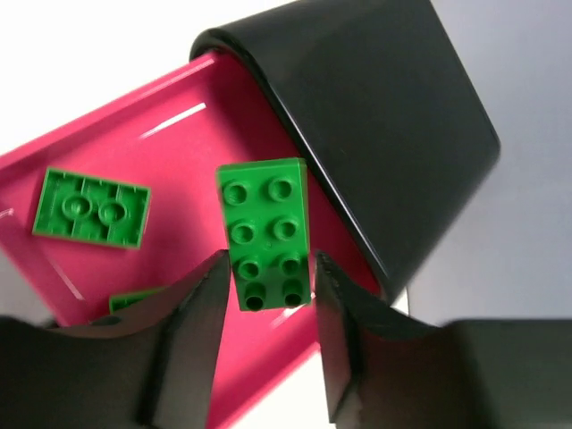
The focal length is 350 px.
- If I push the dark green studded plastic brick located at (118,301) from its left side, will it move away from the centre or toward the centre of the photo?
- toward the centre
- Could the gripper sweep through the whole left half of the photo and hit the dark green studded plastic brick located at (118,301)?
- yes
